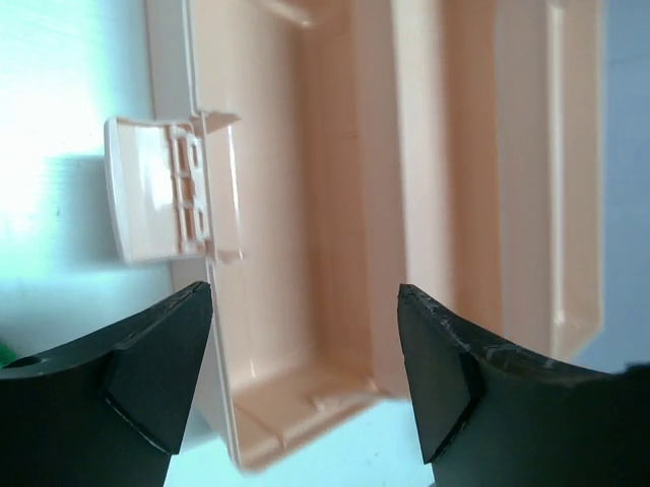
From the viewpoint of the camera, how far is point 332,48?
408mm

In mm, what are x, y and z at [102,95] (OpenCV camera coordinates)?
(-170, -120, 312)

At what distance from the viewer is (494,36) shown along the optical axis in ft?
1.200

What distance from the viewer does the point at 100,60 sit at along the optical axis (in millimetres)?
310

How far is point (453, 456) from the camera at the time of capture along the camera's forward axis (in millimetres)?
87

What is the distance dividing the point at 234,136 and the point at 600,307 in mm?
449

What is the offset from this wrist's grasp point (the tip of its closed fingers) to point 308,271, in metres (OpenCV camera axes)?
(-0.005, 0.011, 0.306)

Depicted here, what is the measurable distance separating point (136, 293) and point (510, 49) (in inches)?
15.48

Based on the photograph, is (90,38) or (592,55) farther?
(592,55)

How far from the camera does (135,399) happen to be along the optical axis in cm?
8.9

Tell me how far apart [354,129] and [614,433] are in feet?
1.269

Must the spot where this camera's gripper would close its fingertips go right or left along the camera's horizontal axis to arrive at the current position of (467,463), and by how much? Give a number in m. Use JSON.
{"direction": "right", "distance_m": 0.036}

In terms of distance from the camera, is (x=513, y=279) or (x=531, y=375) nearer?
(x=531, y=375)

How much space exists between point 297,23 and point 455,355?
425 millimetres

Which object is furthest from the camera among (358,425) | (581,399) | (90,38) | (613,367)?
(613,367)

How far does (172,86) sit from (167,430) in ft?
0.753

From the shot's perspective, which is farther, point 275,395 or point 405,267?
point 275,395

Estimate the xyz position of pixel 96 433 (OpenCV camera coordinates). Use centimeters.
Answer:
(-4.1, 3.5, 7.4)

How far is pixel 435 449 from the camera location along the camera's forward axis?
0.326ft

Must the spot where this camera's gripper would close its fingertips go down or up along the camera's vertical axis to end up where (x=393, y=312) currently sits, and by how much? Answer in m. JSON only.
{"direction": "down", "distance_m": 0.037}

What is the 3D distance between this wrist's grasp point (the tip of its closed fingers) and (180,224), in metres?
0.141

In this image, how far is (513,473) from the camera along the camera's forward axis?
66mm

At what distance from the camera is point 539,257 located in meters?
0.349

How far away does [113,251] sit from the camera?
0.322 m

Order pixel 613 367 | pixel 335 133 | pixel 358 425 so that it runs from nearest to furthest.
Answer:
pixel 335 133 → pixel 358 425 → pixel 613 367

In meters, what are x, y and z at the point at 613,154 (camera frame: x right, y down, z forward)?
(0.493, -0.154, 0.655)
